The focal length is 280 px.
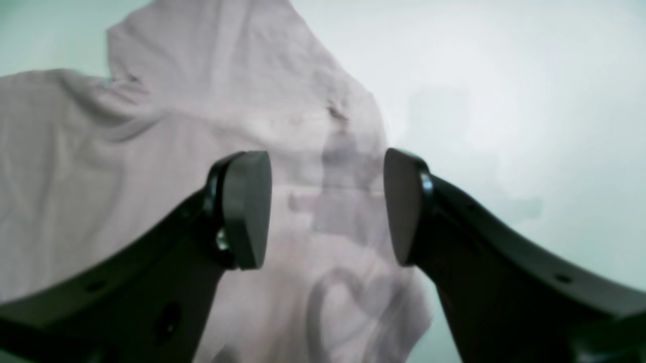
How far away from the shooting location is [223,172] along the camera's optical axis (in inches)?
3.39

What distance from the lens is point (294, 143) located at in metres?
0.225

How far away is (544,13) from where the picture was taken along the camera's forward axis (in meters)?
0.222

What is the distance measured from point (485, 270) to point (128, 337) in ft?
0.250

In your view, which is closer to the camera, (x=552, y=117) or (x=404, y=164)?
(x=404, y=164)

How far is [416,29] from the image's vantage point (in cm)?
22.7

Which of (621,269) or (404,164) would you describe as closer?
(404,164)

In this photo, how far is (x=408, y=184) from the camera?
3.53 inches

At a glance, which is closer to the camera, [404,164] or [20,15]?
[404,164]

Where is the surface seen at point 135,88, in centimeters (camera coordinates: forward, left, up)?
(24.1, 16.5, 8.1)

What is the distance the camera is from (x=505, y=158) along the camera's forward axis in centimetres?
21.3

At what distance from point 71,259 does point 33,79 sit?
0.171 m

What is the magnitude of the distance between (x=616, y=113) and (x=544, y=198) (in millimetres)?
89

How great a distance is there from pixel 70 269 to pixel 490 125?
361 mm

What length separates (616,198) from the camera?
20.6 centimetres

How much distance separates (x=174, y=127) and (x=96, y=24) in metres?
0.132

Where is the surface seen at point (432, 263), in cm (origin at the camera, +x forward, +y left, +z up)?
(8.4, -3.3, -2.5)

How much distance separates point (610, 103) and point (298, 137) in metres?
0.247

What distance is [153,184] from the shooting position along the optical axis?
23.0 cm

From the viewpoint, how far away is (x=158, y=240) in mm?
67

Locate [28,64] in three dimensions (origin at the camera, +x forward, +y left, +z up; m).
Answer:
(0.254, 0.277, 0.110)
